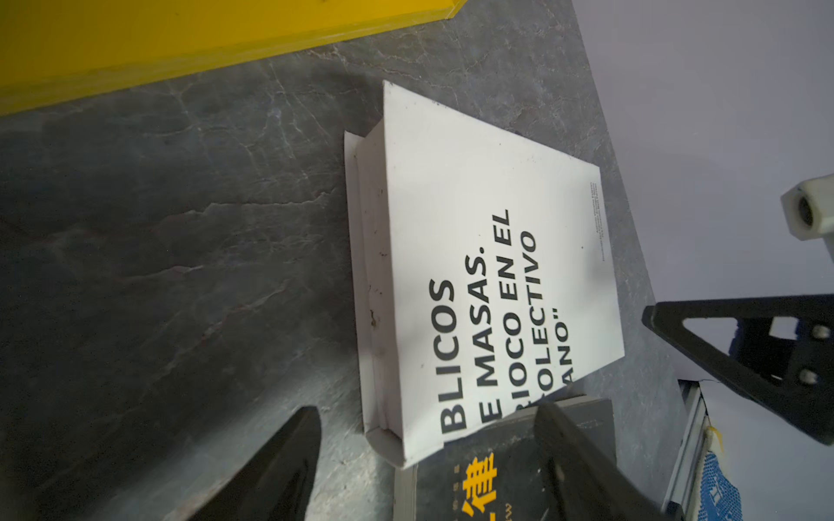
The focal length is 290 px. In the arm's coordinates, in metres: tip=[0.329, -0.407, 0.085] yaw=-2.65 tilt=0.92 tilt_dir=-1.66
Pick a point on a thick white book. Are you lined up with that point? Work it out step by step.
Thick white book: at (484, 286)
Where the gripper would land if it went straight down: (339, 396)
Gap right in the image ≈ 0.061 m
Gap up in the image ≈ 0.051 m
Image right, in the arm's axes = (cos(yaw), sin(yaw)) = (cos(-2.65), sin(-2.65)) = (-0.882, -0.472)
Image up, in the arm's axes = (-sin(yaw), cos(yaw)) = (0.472, -0.882)
Move = gap right × image right + gap up × image up = 0.061 × (-0.882, -0.472) + 0.051 × (0.472, -0.882) = (-0.030, -0.074) m
New position = tip + move = (0.329, -0.407) + (-0.030, -0.074) = (0.299, -0.481) m
Length of the move = √((-0.030)² + (-0.074)²) = 0.080 m
Lined up (within 0.02 m)? 0.080 ≥ 0.02, so no
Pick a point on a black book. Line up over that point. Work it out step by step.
Black book: at (479, 480)
Where the gripper would land if it went straight down: (339, 396)
Gap right in the image ≈ 0.079 m
Gap up in the image ≈ -0.047 m
Image right, in the arm's axes = (cos(yaw), sin(yaw)) = (cos(-2.65), sin(-2.65)) = (-0.882, -0.472)
Image up, in the arm's axes = (-sin(yaw), cos(yaw)) = (0.472, -0.882)
Move = gap right × image right + gap up × image up = 0.079 × (-0.882, -0.472) + (-0.047) × (0.472, -0.882) = (-0.092, 0.004) m
New position = tip + move = (0.329, -0.407) + (-0.092, 0.004) = (0.237, -0.403) m
Length of the move = √((-0.092)² + 0.004²) = 0.092 m
Lined up already (within 0.02 m)? 0.092 ≥ 0.02, so no
